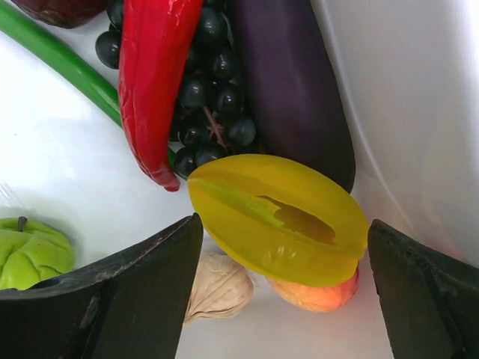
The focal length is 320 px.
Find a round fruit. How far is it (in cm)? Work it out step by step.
Pixel: (109, 40)
Edges: (106, 65), (109, 31)
Apparent size = sqrt((109 - 106)^2 + (65 - 31)^2) = 34 px
True size ≈ 1.7 cm
Depth = focal length * true size / apparent size = 320 * 1.7 / 34 = 16.0 cm
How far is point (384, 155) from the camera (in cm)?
14.8
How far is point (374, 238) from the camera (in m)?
0.14
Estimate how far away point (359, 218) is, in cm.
15.8
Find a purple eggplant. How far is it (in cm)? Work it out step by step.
Pixel: (294, 102)
Edges: (249, 106), (336, 83)
Apparent size = sqrt((336 - 249)^2 + (106 - 83)^2) = 90 px
True size ≈ 4.8 cm
Depth = focal length * true size / apparent size = 320 * 4.8 / 90 = 17.1 cm
